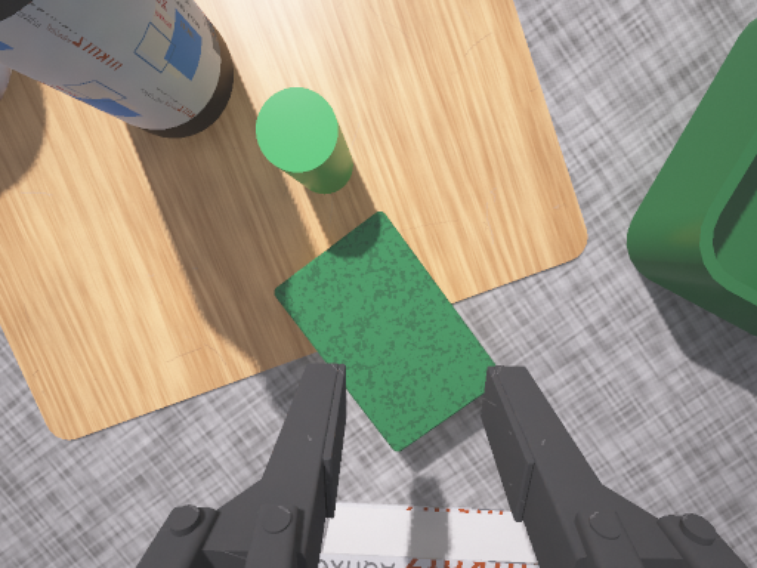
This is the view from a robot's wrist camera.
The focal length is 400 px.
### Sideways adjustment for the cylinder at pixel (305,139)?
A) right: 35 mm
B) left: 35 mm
B)

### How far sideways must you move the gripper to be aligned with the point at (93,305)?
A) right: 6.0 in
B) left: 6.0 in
B)

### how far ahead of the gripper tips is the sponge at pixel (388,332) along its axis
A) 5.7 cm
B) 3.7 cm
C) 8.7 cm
A)

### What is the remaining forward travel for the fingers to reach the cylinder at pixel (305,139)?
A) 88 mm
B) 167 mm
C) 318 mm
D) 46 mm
D)

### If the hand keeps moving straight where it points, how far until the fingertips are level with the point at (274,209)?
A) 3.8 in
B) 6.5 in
A)

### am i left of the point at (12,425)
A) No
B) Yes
A)

